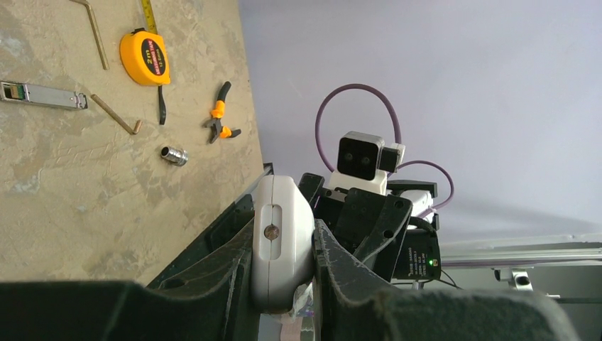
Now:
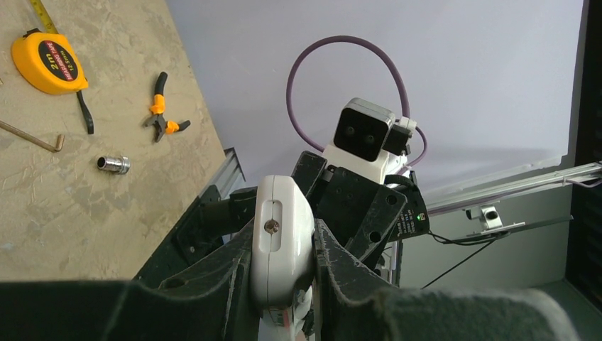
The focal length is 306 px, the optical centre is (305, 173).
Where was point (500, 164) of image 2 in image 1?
[537, 229]
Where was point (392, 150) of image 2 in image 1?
moved
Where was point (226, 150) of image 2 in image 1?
[264, 164]
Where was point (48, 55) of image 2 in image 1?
[147, 51]
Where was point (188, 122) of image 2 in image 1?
[239, 131]
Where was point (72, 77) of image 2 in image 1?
[160, 73]
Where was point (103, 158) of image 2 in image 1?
[167, 148]
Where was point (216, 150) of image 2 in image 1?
[257, 162]
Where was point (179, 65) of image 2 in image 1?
[241, 78]
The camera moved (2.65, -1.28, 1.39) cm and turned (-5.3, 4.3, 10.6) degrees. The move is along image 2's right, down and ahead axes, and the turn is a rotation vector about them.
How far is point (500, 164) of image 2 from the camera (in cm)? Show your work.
Match in image 1: (537, 229)
Lens distortion: small
With the camera's turn undone = (537, 229) rotated by (5.3, -4.3, -10.6) degrees = (505, 159)
Disparity in x = 505 - 500 = 5 px, too small to triangulate
Depth ≈ 84.3 cm
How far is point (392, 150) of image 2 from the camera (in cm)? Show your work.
Match in image 1: it moved, so can't triangulate
Depth ≈ 25.1 cm
